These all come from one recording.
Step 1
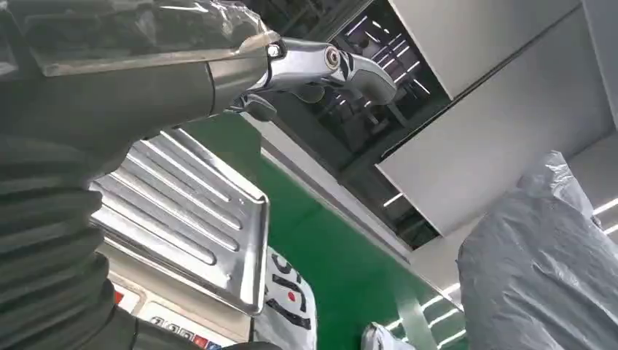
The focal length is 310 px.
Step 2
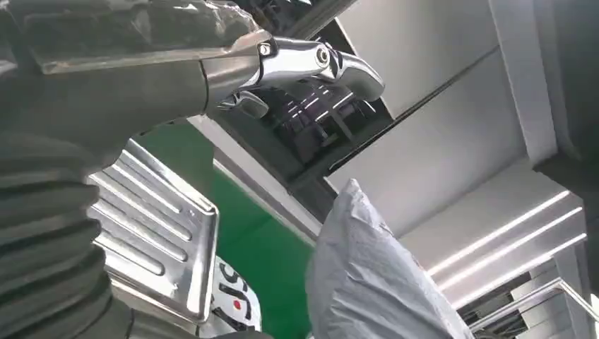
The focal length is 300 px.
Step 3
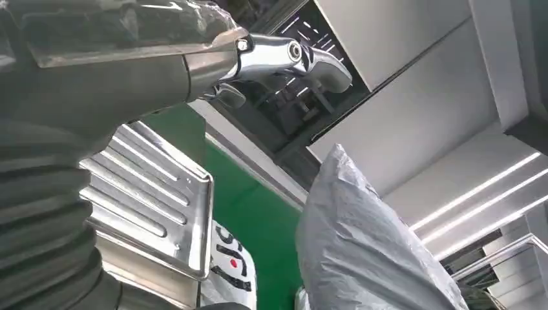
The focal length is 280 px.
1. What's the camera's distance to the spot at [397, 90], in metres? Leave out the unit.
2.78
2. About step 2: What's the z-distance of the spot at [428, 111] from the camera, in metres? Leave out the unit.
2.83
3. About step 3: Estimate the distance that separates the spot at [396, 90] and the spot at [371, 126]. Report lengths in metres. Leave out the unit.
0.43
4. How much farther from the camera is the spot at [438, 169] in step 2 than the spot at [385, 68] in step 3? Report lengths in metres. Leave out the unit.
0.41
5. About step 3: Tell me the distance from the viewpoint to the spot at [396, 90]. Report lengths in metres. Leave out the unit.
2.79
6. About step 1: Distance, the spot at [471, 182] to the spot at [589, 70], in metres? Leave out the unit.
1.27
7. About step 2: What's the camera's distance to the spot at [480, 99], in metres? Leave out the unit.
2.81
